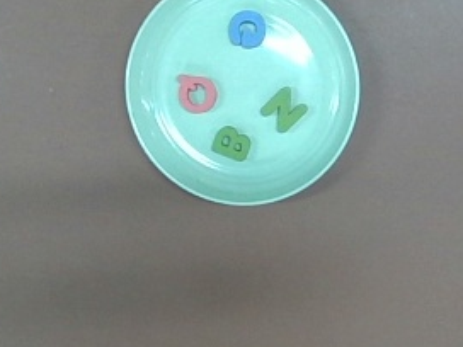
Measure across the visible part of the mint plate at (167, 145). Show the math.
Physical span ≈ 19.9 cm
Edges: (125, 87), (360, 87)
Span in the image = 360 - 125 = 235 px
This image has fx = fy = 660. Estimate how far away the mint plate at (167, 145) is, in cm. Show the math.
Distance from the camera = focal length × physical span / span in the image = 660 × 19.9 / 235 = 55.9 cm
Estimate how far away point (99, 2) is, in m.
0.573
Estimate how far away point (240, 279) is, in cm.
61.0
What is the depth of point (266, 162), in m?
0.585
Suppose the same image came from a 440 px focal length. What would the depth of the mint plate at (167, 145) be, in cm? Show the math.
Distance from the camera = focal length × physical span / span in the image = 440 × 19.9 / 235 = 37.3 cm
